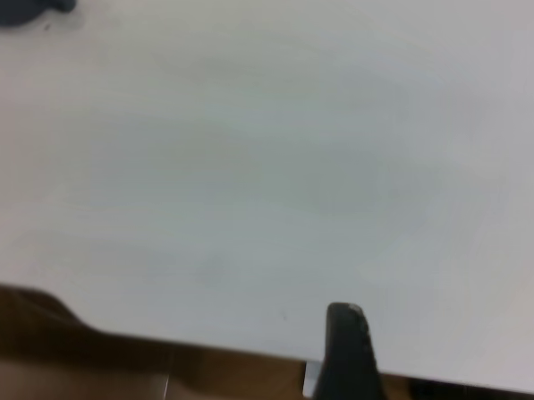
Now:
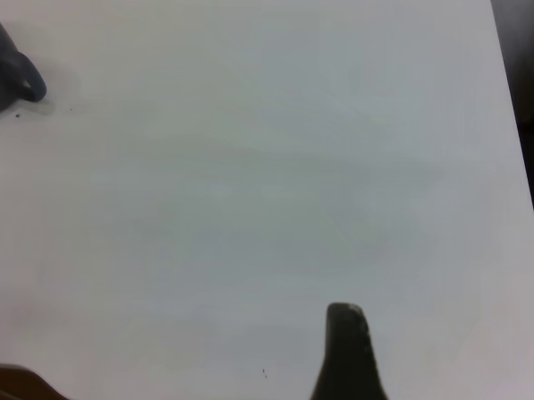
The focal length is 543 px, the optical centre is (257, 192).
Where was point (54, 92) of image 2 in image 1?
[86, 2]
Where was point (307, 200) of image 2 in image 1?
[344, 142]
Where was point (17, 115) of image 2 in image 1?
[46, 27]
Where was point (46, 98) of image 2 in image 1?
[77, 9]
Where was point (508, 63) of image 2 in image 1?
out of view
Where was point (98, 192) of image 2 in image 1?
[127, 117]
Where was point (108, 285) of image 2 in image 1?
[133, 214]
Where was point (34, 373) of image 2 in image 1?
[56, 295]
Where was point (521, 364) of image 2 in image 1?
out of view
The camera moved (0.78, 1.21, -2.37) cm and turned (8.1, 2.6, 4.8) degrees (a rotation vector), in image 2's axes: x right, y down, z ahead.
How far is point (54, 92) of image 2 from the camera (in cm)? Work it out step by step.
Match in image 1: (86, 2)
Lens distortion: small
Without the rotation = (86, 2) rotated by (-8.1, -2.6, -4.8) degrees = (53, 98)
Parallax in y = 98 − 92 = 6 px, too small to triangulate
Estimated depth ≈ 57.5 cm
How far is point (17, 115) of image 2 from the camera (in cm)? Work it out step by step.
Match in image 1: (46, 27)
Lens distortion: small
Without the rotation = (46, 27) rotated by (-8.1, -2.6, -4.8) degrees = (14, 124)
Parallax in y = 124 − 115 = 9 px, too small to triangulate
Estimated depth ≈ 55.9 cm
